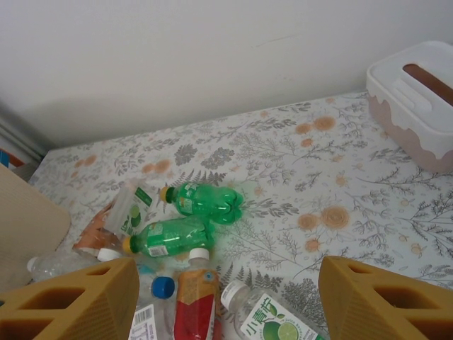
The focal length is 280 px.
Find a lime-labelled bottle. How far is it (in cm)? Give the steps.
Location: (192, 198)
Endpoints: (199, 215), (204, 184)
Apparent size = sqrt((204 - 199)^2 + (215 - 184)^2) = 31 px
Physical size: about 5.2 cm
Depth = focal length * physical size / apparent size = 280 * 5.2 / 31 = 47.0 cm
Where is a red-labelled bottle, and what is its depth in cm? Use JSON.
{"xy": [197, 322], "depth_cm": 34.1}
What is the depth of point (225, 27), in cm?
54.6
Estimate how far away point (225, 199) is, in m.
0.446
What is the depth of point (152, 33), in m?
0.577
